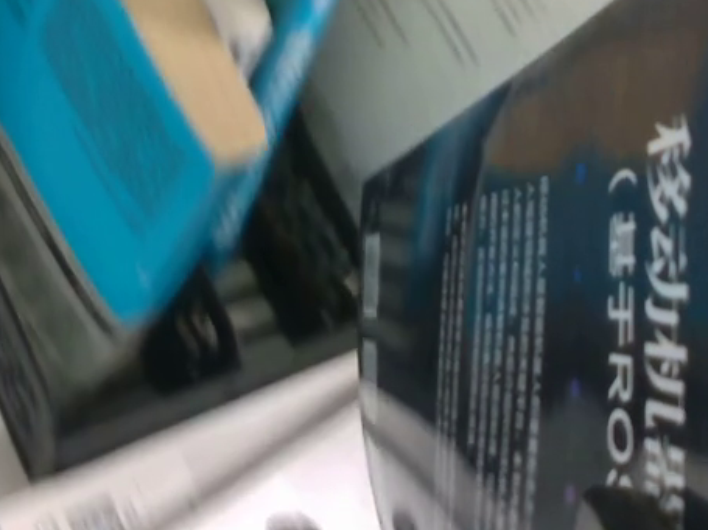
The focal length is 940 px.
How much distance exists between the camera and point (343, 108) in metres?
0.522

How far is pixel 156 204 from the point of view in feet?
1.043

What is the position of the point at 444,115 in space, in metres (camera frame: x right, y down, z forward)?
(0.044, -0.073, 0.463)

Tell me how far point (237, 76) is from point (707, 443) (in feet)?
0.834

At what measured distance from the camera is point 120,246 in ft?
1.119

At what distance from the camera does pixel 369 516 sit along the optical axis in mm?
455

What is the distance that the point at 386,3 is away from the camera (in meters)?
0.486

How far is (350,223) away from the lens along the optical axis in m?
0.511

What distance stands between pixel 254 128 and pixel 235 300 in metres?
0.205

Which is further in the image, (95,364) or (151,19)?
(95,364)

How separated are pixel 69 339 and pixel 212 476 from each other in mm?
103

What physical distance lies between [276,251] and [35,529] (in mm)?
189

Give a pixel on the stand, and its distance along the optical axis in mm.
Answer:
[14, 317], 408 mm

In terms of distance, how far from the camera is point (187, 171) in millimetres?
302

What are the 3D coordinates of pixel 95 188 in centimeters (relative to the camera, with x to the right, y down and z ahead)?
(-9.3, -2.7, 33.8)

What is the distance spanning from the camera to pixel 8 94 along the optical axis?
1.159 feet

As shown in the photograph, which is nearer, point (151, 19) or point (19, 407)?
point (151, 19)

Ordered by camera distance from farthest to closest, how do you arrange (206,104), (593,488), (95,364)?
(95,364), (206,104), (593,488)
